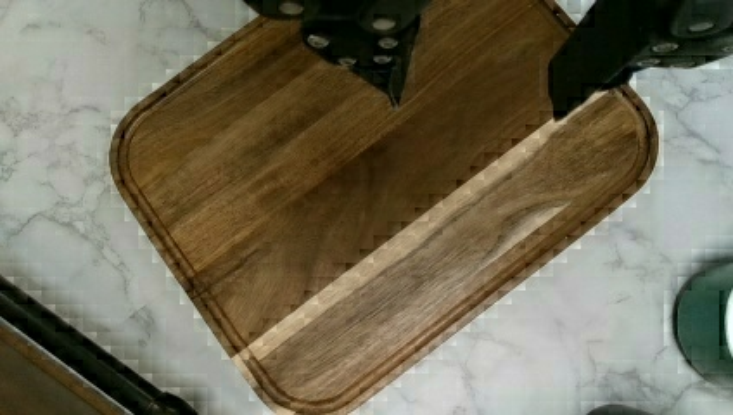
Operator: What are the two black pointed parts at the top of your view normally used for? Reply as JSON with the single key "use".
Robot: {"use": "gripping and picking up objects"}
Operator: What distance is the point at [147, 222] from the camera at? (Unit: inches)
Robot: 17.6 inches
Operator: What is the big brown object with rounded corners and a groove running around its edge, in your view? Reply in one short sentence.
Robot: It is a wooden cutting board.
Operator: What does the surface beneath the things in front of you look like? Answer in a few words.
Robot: White marble with grey veins.
